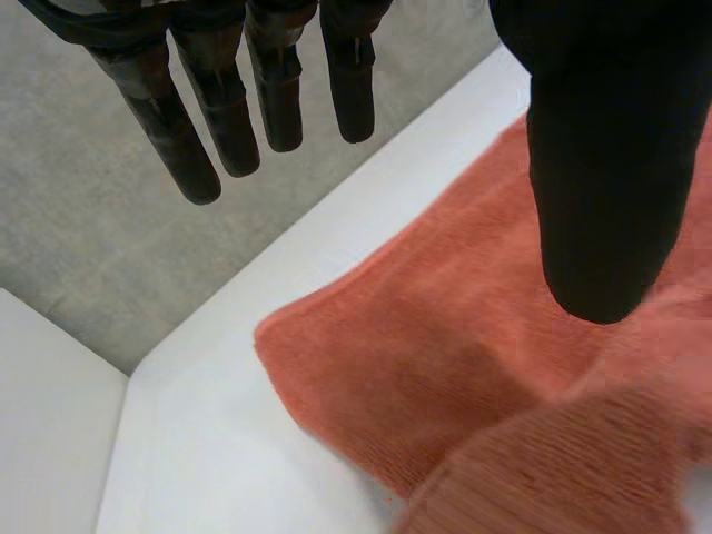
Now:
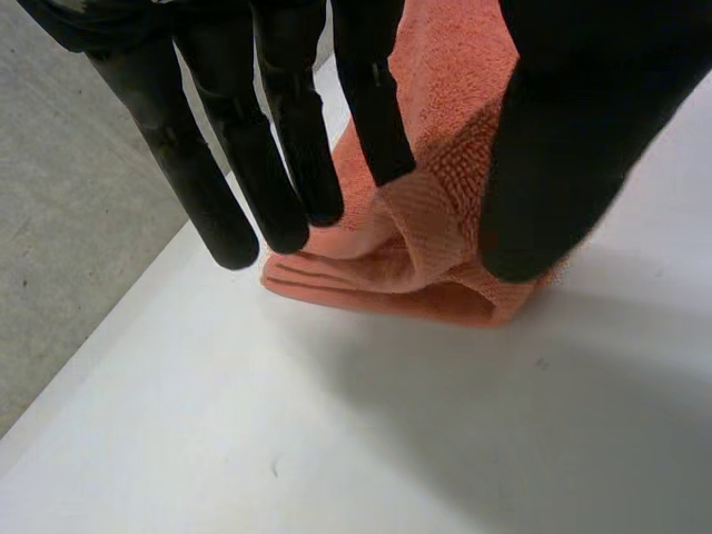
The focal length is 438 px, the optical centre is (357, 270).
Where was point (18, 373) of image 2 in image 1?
[239, 239]
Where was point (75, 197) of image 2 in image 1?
[310, 97]
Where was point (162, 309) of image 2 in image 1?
[400, 206]
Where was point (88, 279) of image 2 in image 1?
[304, 173]
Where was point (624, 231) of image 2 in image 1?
out of view
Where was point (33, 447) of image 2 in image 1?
[271, 297]
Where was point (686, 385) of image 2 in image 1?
out of view
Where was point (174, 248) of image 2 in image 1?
[386, 159]
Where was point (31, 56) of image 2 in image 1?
out of view
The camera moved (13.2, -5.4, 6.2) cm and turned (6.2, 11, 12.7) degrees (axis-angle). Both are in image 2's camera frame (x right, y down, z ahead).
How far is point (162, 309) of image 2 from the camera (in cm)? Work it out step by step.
In image 1: (400, 206)
Lens distortion: small
Without the rotation = (400, 206) rotated by (-6.2, -11, -12.7) degrees = (306, 255)
Disparity in x = 306 − 162 = 144 px
Pixels from centre = 306 − 357 = -51 px
Depth = (focal length × move right − pixels from centre × move ahead) ÷ disparity = (438 × 13.2 − (-51) × 6.2) ÷ 144 = (5781.6 − (-316.2)) ÷ 144 = 6097.8 ÷ 144 = 42.3 cm
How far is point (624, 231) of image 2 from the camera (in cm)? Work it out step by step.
In image 1: out of view, so can't triangulate
Estimated depth ≈ 19.8 cm
